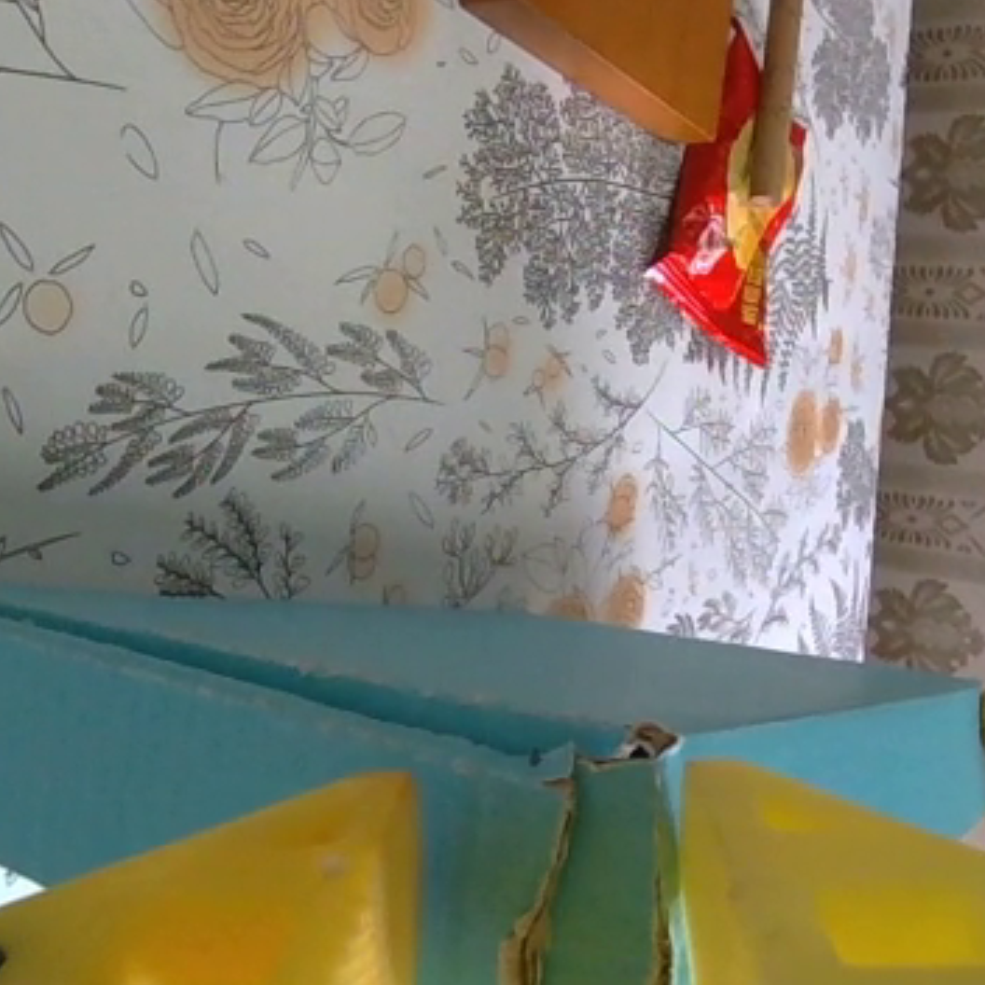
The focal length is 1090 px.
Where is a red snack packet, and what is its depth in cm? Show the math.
Position in the image: (712, 264)
Endpoints: (703, 332), (753, 54)
Span in the image = √((753 − 703)² + (332 − 54)²) = 282 px
True span ≈ 10.0 cm
Depth = focal length × true span ÷ span in the image = 1090 × 10.0 ÷ 282 = 38.7 cm
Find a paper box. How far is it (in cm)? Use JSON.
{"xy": [60, 734], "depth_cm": 12.2}
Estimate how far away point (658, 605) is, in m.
0.402
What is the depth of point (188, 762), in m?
0.111
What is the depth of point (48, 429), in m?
0.189
